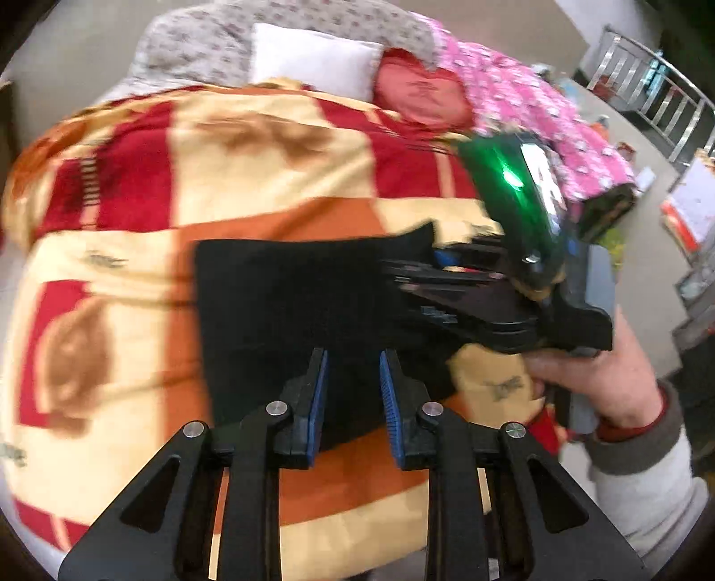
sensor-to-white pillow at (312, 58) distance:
57.0 cm
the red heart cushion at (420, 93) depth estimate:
73.1 cm
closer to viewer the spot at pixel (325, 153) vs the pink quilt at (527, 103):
the spot at pixel (325, 153)
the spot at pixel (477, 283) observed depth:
14.5 cm
